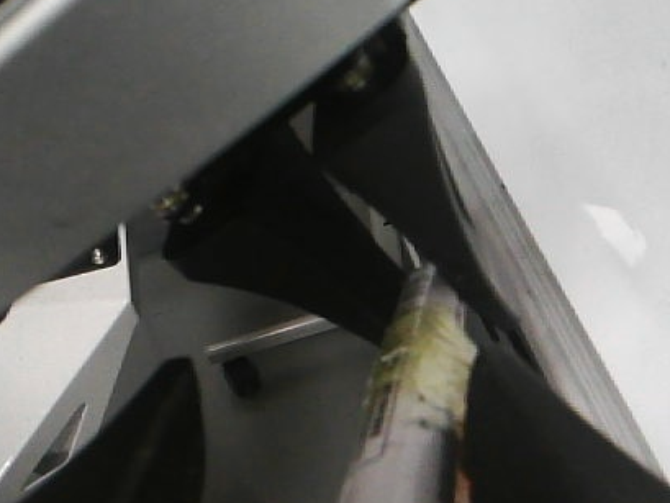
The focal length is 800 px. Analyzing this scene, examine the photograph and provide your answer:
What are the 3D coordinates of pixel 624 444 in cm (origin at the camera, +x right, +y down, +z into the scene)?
(9.3, 6.2, 26.4)

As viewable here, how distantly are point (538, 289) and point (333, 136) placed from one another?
183 mm

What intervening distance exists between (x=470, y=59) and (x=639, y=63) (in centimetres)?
8.2

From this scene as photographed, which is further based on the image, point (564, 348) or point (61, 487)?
point (564, 348)

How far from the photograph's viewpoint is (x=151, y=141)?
0.222 ft

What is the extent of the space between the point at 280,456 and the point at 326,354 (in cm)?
16.4

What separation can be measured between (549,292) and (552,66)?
0.10m

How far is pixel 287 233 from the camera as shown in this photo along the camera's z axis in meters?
0.16

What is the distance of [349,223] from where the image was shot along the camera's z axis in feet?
0.57

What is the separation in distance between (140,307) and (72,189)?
43.0 centimetres

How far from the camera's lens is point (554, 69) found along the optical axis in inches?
12.76

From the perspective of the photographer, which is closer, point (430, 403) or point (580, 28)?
point (430, 403)

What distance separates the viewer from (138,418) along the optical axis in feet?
0.31

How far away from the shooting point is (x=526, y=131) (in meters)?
0.33

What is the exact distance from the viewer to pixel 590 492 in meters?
0.08

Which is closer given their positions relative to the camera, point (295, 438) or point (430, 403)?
point (430, 403)

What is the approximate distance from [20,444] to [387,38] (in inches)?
16.08

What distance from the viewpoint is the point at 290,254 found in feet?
0.52

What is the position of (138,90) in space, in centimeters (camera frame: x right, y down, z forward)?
(-1.5, -1.3, 6.3)

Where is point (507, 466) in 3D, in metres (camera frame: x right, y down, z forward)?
(0.020, 0.025, 0.097)

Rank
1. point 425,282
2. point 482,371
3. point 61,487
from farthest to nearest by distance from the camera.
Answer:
point 425,282, point 482,371, point 61,487

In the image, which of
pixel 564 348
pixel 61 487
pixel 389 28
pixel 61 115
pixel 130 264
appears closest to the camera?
pixel 61 115

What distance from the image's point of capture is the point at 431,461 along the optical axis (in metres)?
0.11
